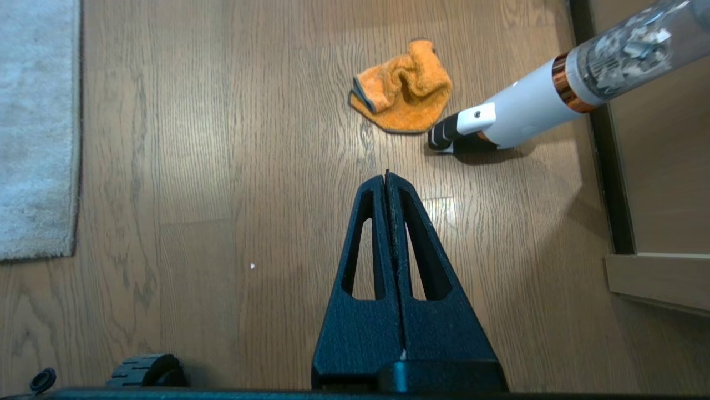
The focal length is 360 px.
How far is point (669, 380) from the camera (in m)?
0.56
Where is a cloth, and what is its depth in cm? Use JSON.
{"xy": [403, 88], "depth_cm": 62.1}
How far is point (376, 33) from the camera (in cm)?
65.4
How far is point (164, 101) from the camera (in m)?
0.64
